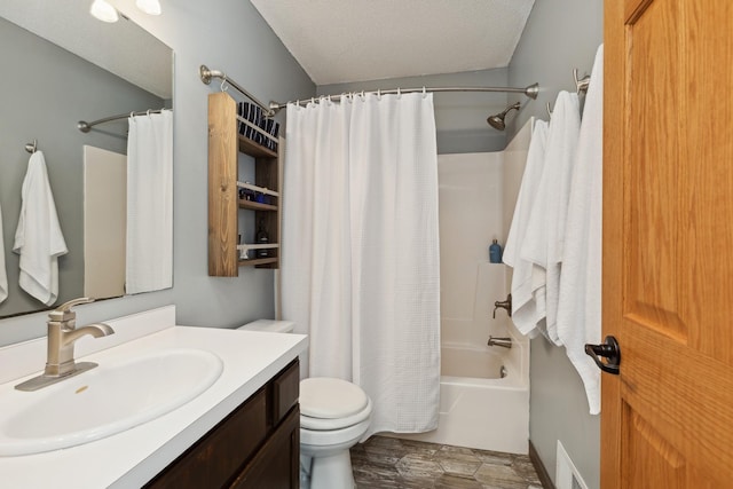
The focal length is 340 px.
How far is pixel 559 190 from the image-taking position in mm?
1193

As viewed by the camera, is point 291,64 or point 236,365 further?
point 291,64

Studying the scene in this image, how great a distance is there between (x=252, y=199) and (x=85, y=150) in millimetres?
790

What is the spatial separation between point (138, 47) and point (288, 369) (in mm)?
1202

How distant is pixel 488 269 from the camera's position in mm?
2557

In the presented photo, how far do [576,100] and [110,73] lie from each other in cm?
156

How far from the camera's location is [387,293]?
6.19ft

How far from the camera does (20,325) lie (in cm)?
83

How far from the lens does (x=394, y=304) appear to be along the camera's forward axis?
73.1 inches

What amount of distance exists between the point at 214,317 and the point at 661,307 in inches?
62.5

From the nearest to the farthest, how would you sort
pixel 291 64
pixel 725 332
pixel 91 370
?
1. pixel 725 332
2. pixel 91 370
3. pixel 291 64

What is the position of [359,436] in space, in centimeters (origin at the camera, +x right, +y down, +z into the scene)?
(-3, 83, 145)

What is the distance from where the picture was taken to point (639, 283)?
2.21 ft

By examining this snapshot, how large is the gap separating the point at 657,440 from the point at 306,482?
1.47 m

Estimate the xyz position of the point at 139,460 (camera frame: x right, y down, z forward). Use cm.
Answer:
(-34, 32, 50)

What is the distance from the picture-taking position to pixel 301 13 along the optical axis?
1.91 m

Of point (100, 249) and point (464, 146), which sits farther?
point (464, 146)

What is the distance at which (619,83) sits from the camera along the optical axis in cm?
74

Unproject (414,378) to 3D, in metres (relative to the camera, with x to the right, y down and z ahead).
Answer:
(0.26, 0.74, 1.85)

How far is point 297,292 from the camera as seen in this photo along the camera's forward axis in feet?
6.56

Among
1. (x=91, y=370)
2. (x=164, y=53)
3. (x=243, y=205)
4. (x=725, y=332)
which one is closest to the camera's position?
(x=725, y=332)

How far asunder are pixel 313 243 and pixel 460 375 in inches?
61.3
